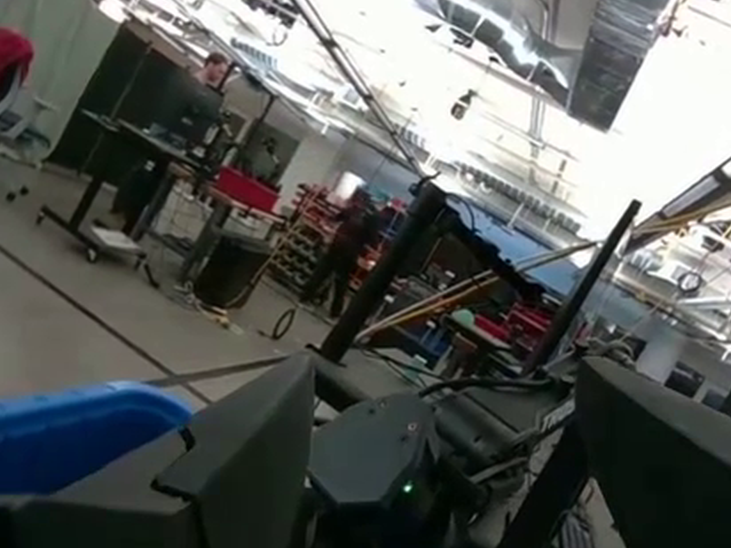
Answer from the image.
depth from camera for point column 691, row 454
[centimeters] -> 6.9
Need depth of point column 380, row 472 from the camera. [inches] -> 12.5
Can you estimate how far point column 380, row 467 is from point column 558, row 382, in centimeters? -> 24.1
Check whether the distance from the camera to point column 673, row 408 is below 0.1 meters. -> Yes.
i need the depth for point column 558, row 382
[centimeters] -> 49.8
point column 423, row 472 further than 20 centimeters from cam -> Yes.
